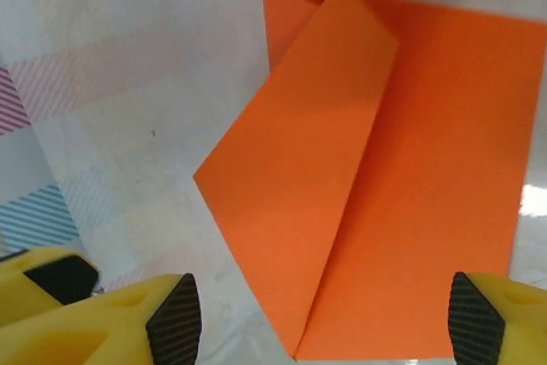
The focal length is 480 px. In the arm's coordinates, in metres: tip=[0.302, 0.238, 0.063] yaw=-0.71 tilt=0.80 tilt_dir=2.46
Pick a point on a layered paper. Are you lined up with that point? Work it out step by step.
Layered paper: at (383, 176)
Where the gripper would land if it went straight down: (470, 183)
Gap right in the picture: about -0.028 m
Gap up in the picture: about -0.011 m
Picture right, in the arm's axes = (cos(yaw), sin(yaw)) = (cos(-0.71), sin(-0.71)) = (0.758, -0.652)
Picture up, in the arm's axes = (-sin(yaw), cos(yaw)) = (0.652, 0.758)
Move = gap right * picture right + gap up * picture up = -0.028 * (0.758, -0.652) + (-0.011) * (0.652, 0.758) = (-0.028, 0.010) m
Target = tip + move = (0.302, 0.238) + (-0.028, 0.010) = (0.274, 0.248) m
Distance to move = sqrt((-0.028)^2 + 0.010^2) = 0.030 m
Lined up (within 0.02 m)? 0.030 >= 0.02, so no
